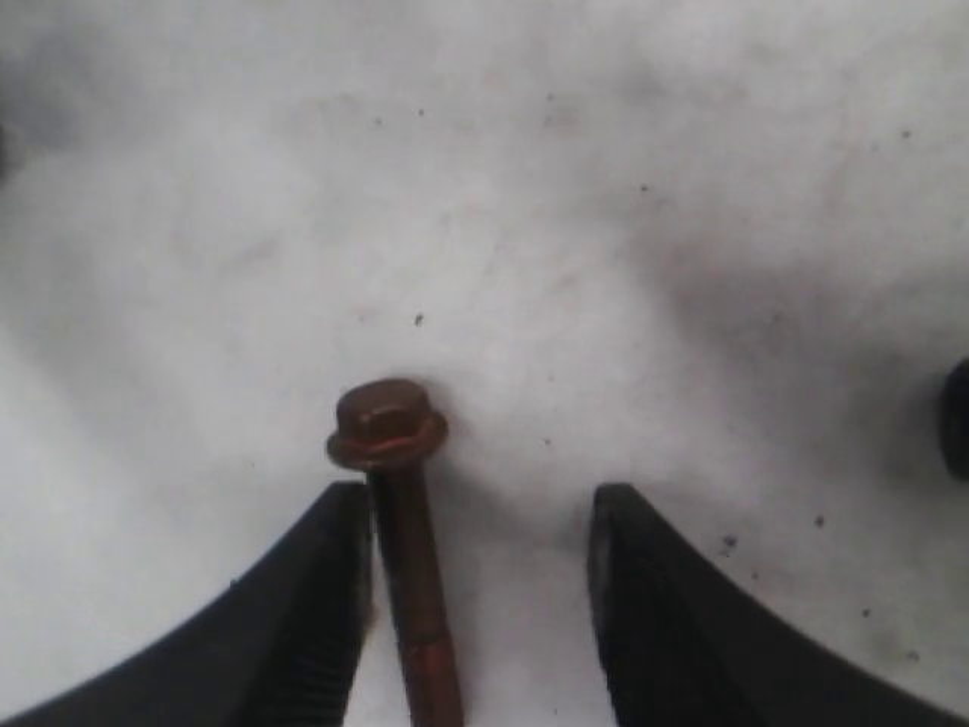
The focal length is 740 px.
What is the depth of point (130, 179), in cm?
13.6
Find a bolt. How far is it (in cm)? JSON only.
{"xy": [397, 502], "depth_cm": 12.5}
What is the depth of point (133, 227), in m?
0.139
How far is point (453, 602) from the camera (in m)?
0.144
